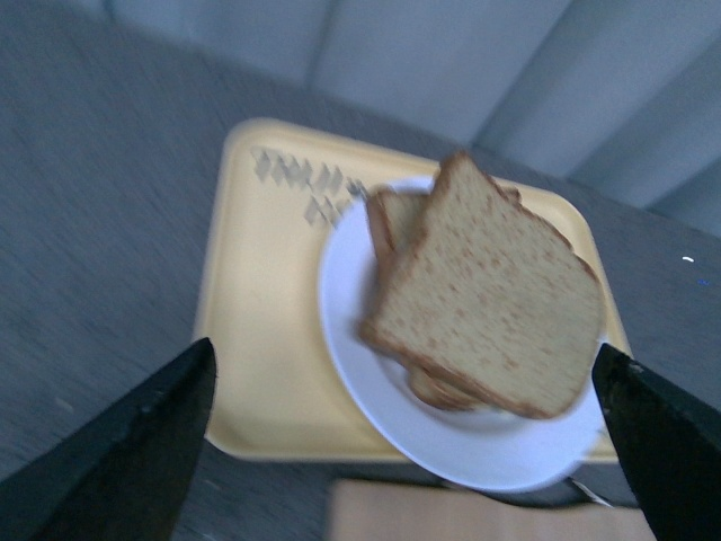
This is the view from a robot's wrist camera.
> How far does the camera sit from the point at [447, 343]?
Roughly 0.232 m.
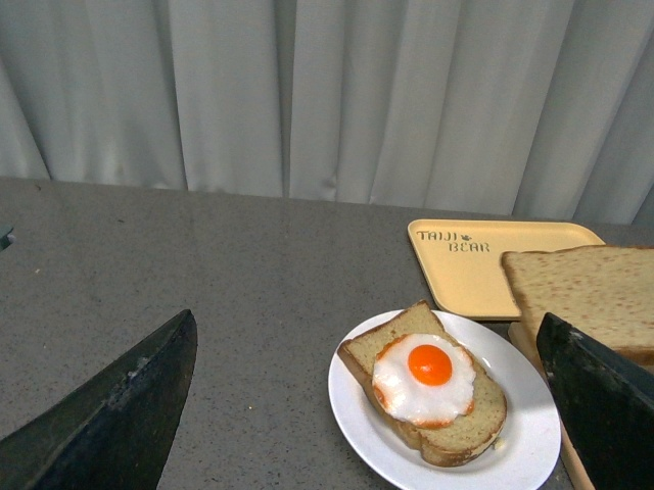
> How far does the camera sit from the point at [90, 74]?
Roughly 0.653 m.
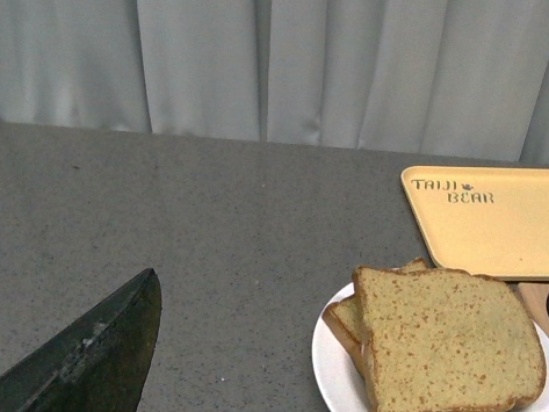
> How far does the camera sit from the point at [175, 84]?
Roughly 0.710 m.
